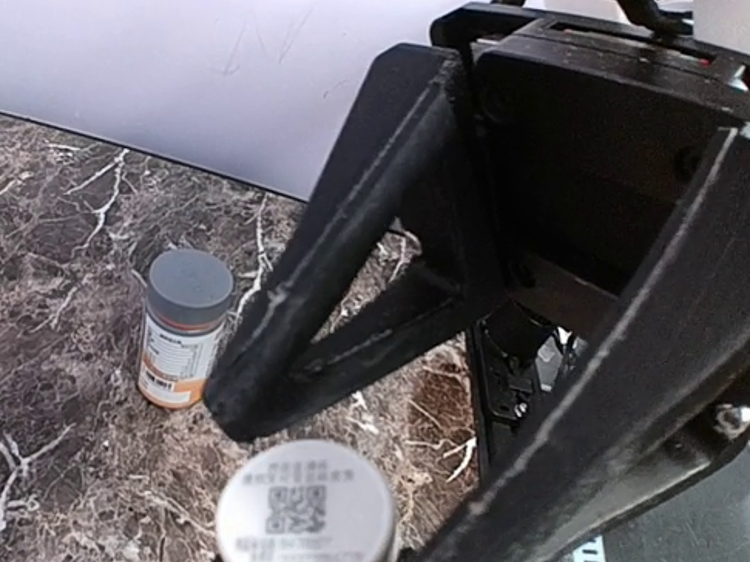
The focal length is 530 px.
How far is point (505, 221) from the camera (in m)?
0.113
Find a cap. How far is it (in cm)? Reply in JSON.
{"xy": [190, 286], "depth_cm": 30.5}
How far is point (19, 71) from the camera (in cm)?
60.7
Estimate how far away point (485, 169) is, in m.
0.104
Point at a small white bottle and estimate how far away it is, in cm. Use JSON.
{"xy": [307, 545], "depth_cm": 6.5}
